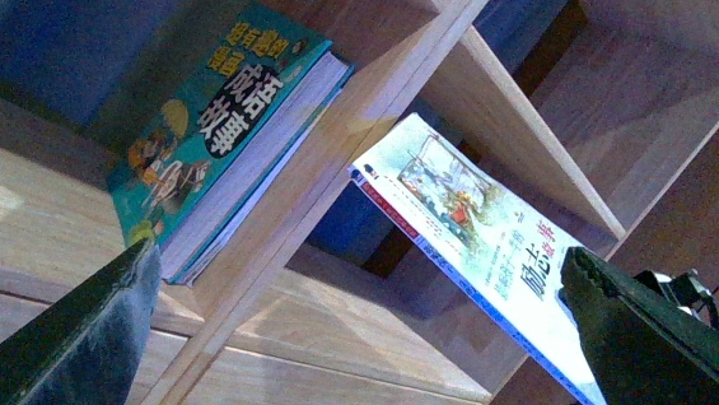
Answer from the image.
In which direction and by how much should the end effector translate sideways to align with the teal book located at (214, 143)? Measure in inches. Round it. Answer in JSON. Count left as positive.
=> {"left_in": 4}
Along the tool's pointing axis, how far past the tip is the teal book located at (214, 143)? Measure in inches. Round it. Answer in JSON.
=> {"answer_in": 12}
